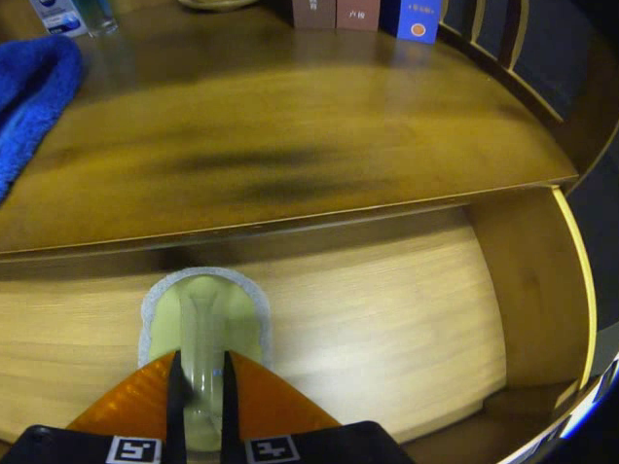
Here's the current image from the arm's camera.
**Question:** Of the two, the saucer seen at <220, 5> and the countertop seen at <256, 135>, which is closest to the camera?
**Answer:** countertop

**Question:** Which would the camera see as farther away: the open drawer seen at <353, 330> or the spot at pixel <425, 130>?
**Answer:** open drawer seen at <353, 330>

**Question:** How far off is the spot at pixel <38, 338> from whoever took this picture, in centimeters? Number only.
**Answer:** 16.3

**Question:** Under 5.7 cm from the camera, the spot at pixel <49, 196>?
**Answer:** nope

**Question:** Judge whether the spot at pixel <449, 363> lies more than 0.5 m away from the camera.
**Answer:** nope

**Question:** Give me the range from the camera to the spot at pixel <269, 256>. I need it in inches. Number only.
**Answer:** 8.7

